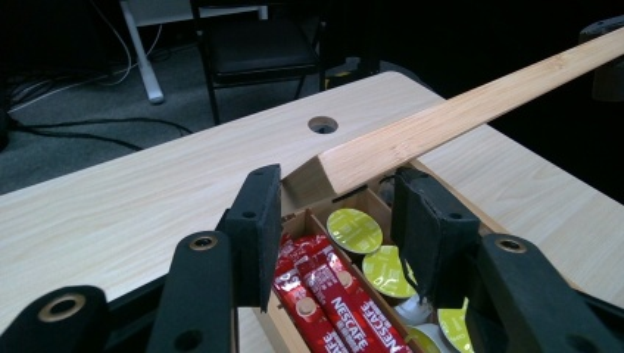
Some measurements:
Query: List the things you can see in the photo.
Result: There is a black gripper, a wooden box with a raised lid, red Nescafe sachets, green-topped cups, a light wooden table, a black chair and some cables.
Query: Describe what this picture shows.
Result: A black two-fingered gripper is at a raised wooden lid above a box of red Nescafe sachets and green-topped cups on a light wooden table.
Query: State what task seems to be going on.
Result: Opening or closing a wooden box
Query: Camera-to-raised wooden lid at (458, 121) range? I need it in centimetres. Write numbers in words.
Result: eleven centimetres
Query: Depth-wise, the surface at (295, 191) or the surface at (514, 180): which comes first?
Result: the surface at (295, 191)
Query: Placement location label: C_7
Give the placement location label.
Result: C_7
